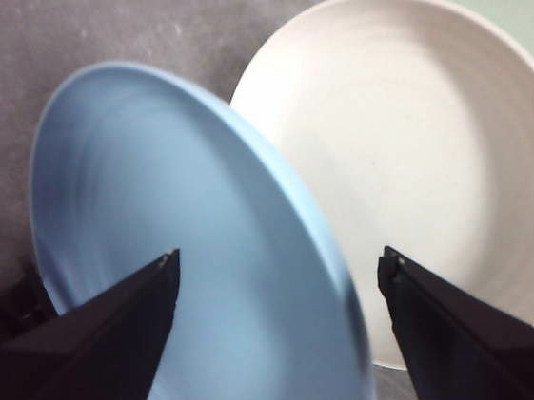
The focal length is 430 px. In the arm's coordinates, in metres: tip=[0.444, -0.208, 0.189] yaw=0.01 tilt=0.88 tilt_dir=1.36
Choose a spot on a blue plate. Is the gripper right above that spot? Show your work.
Blue plate: pixel (207, 260)
Going straight down, the gripper lands at: (255, 291)
Offset right in the image ≈ -0.017 m
Offset up in the image ≈ 0.016 m
Image right, in the arm's axes = (cos(yaw), sin(yaw)) = (cos(0.01), sin(0.01)) = (1.000, 0.010)
Image up, in the arm's axes = (-sin(yaw), cos(yaw)) = (-0.010, 1.000)
Move = offset right × image right + offset up × image up = -0.017 × (1.000, 0.010) + 0.016 × (-0.010, 1.000) = (-0.017, 0.016) m
Target = tip + move = (0.444, -0.208) + (-0.017, 0.016) = (0.427, -0.192) m
Length of the move = √((-0.017)² + 0.016²) = 0.023 m
Lined up (within 0.02 m)? 0.023 ≥ 0.02, so no
